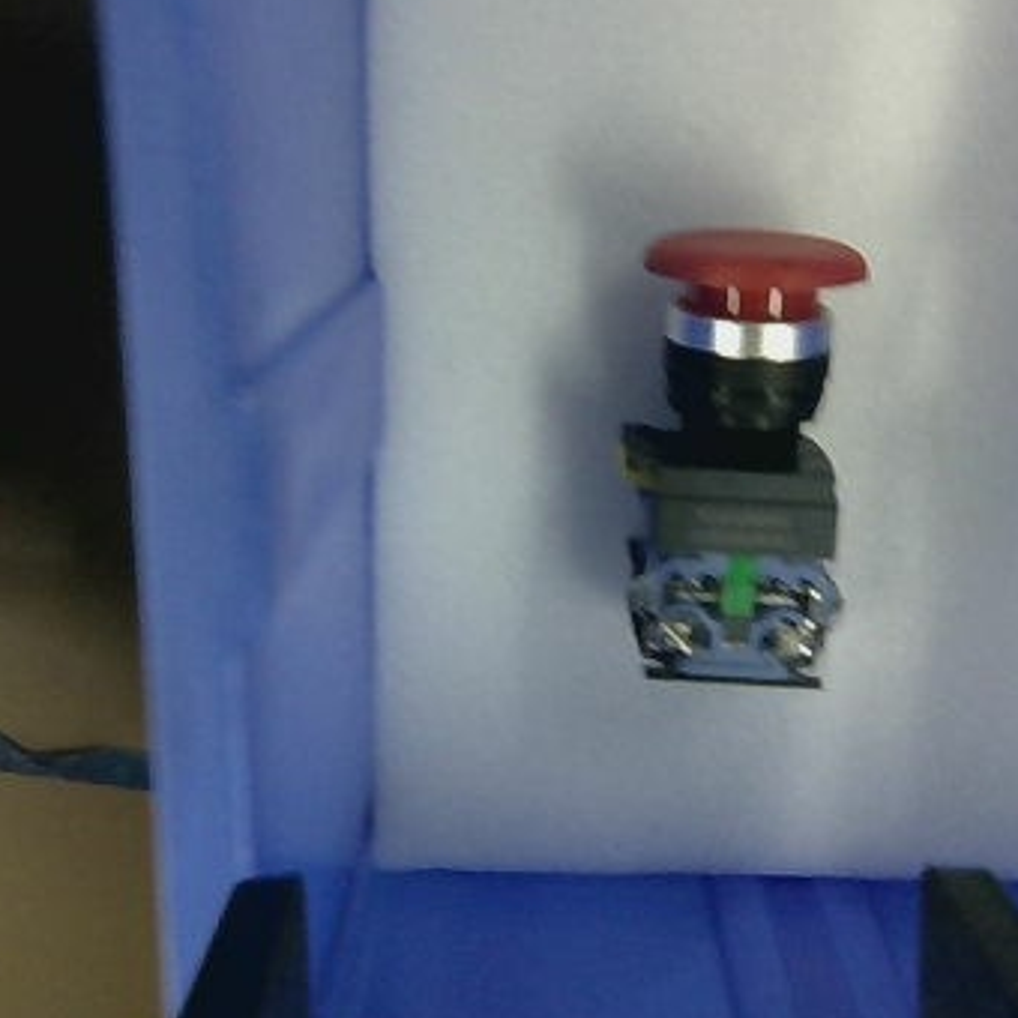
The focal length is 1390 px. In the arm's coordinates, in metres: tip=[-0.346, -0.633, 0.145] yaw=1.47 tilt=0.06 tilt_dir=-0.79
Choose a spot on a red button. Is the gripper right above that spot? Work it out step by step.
Red button: at (744, 273)
Spot straight below the gripper: (588, 620)
Error right in the picture: about 0.026 m
Error up in the picture: about 0.071 m
Picture right, in the arm's axes = (cos(yaw), sin(yaw)) = (cos(1.47), sin(1.47)) = (0.101, 0.995)
Picture up, in the arm's axes = (-sin(yaw), cos(yaw)) = (-0.995, 0.101)
Move = error right * picture right + error up * picture up = 0.026 * (0.101, 0.995) + 0.071 * (-0.995, 0.101) = (-0.068, 0.033) m
New position = tip + move = (-0.346, -0.633) + (-0.068, 0.033) = (-0.414, -0.600) m
Distance to move = sqrt((-0.068)^2 + 0.033^2) = 0.076 m
Lined up (within 0.02 m)? 0.076 >= 0.02, so no
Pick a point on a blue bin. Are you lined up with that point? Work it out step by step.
Blue bin: at (495, 1013)
Spot straight below the gripper: (588, 620)
Error right in the picture: about -0.020 m
Error up in the picture: about -0.063 m
Picture right, in the arm's axes = (cos(yaw), sin(yaw)) = (cos(1.47), sin(1.47)) = (0.101, 0.995)
Picture up, in the arm's axes = (-sin(yaw), cos(yaw)) = (-0.995, 0.101)
Move = error right * picture right + error up * picture up = -0.020 * (0.101, 0.995) + (-0.063) * (-0.995, 0.101) = (0.061, -0.026) m
New position = tip + move = (-0.346, -0.633) + (0.061, -0.026) = (-0.285, -0.659) m
Distance to move = sqrt(0.061^2 + (-0.026)^2) = 0.066 m
Lined up (within 0.02 m)? 0.066 >= 0.02, so no
